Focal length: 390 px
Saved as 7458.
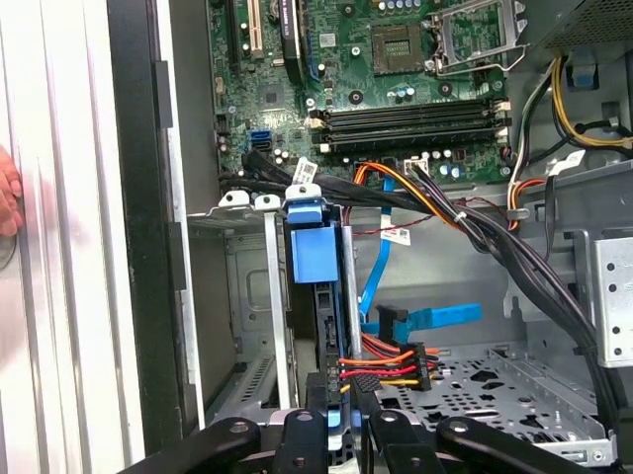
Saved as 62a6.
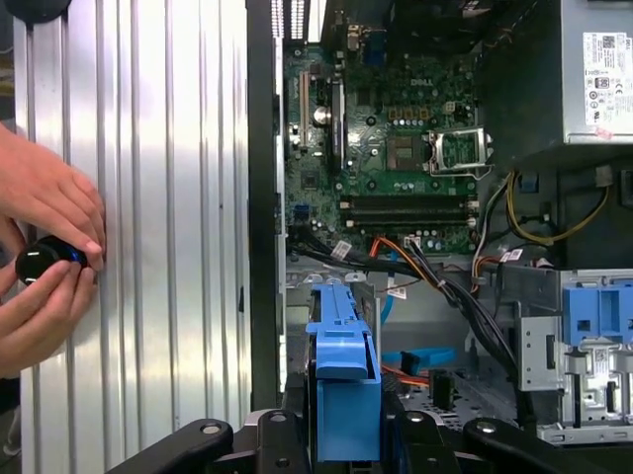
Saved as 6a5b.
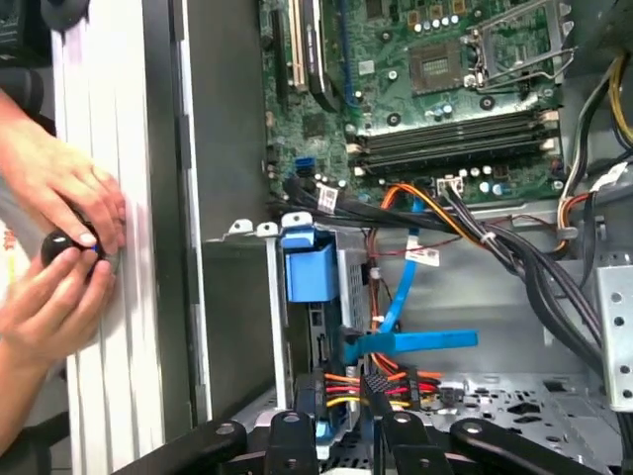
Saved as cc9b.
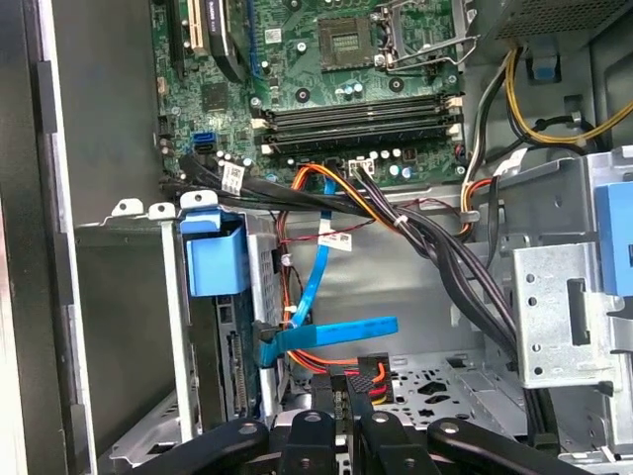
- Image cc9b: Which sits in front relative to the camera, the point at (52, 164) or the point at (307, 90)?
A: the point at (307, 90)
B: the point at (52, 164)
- B
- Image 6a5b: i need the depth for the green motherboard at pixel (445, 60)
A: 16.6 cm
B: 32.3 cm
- B
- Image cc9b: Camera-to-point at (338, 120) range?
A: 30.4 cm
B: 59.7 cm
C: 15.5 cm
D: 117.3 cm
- A
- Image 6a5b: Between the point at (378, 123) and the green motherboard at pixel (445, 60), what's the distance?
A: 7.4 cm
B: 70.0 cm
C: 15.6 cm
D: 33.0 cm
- A
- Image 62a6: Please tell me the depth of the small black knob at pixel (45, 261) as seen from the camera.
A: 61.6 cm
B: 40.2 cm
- B
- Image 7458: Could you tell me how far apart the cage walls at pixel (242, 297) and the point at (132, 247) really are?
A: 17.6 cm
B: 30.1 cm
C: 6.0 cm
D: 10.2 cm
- A
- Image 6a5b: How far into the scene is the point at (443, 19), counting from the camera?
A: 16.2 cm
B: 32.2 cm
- B
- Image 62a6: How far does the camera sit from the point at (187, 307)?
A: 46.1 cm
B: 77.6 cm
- A
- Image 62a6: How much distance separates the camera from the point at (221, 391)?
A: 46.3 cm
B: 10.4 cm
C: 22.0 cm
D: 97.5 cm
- A
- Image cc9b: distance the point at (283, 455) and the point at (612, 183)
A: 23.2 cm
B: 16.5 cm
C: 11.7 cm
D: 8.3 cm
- B
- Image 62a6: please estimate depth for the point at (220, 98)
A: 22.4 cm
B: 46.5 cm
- B
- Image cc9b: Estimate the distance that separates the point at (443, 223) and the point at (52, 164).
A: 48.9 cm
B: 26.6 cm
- B
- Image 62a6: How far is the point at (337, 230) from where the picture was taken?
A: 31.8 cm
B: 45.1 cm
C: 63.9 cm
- B
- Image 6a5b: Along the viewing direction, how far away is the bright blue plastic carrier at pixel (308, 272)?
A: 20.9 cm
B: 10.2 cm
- A
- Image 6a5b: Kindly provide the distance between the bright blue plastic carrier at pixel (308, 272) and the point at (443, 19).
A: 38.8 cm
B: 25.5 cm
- B
